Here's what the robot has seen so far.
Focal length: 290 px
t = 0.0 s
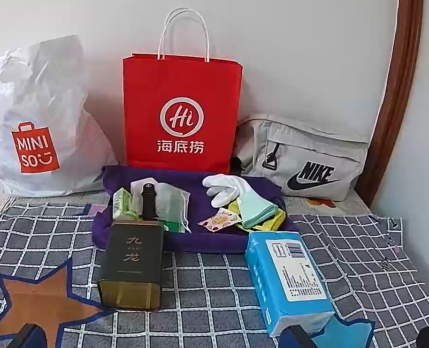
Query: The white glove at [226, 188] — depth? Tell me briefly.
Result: About 57 cm from the camera.
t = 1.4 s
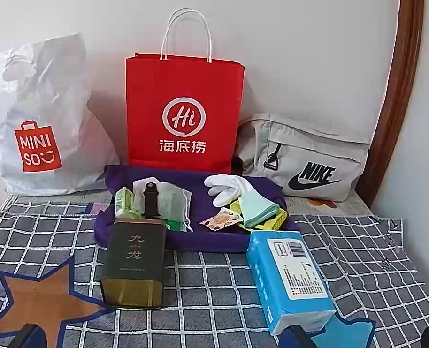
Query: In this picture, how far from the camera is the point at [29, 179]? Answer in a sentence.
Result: I'd estimate 49 cm.
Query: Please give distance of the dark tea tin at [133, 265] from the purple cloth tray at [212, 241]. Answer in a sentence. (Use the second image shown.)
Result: It comes to 15 cm.
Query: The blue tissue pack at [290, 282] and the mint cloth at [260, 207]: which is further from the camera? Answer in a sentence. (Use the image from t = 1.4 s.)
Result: The mint cloth lies farther out.
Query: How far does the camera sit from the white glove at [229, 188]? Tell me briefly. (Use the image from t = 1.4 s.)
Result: 58 cm.
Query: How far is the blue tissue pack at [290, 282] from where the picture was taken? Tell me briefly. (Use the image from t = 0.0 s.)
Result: Estimated at 36 cm.
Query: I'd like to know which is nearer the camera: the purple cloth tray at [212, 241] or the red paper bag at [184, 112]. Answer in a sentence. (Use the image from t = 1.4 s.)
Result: The purple cloth tray is in front.
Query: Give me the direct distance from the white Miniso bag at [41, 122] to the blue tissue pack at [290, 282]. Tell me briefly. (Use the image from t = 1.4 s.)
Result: approx 47 cm
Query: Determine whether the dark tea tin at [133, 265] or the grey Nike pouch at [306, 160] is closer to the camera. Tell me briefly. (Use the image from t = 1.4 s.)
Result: Going with the dark tea tin.
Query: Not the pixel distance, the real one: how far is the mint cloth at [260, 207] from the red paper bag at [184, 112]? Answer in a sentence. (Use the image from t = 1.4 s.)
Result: It's about 24 cm.
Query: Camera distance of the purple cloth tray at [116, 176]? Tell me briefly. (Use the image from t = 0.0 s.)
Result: Looks like 56 cm.
